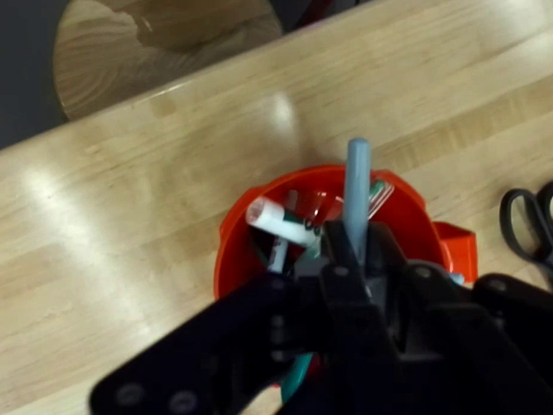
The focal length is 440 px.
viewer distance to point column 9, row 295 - 32.4 centimeters
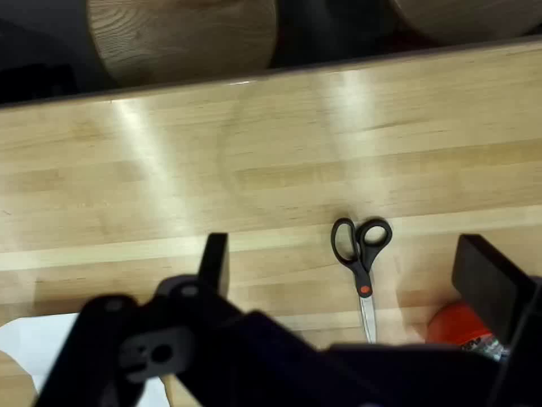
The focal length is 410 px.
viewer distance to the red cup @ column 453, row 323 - 50.2 centimeters
